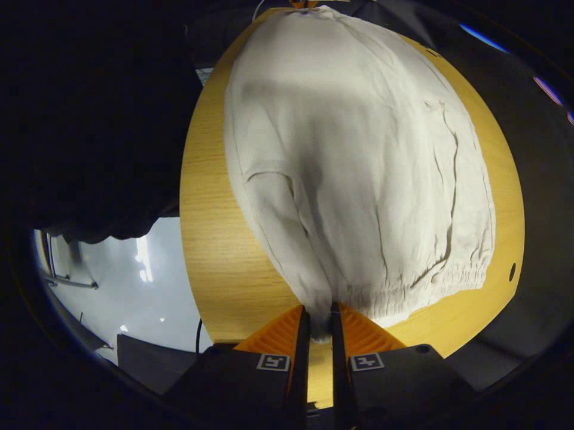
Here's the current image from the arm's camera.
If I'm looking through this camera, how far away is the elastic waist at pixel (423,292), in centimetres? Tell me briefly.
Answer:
In this image, the depth of the elastic waist at pixel (423,292) is roughly 13.9 cm.
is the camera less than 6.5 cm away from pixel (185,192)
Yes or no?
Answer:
No.
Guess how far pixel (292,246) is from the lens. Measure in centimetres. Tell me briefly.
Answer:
The z-distance from the camera to pixel (292,246) is 13.0 cm.
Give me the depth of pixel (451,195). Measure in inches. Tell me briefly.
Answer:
The depth of pixel (451,195) is 5.9 in.
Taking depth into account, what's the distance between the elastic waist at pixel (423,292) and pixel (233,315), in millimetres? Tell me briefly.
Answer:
Taking depth into account, the elastic waist at pixel (423,292) and pixel (233,315) are 179 mm apart.
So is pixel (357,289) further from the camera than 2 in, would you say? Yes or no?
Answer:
Yes.
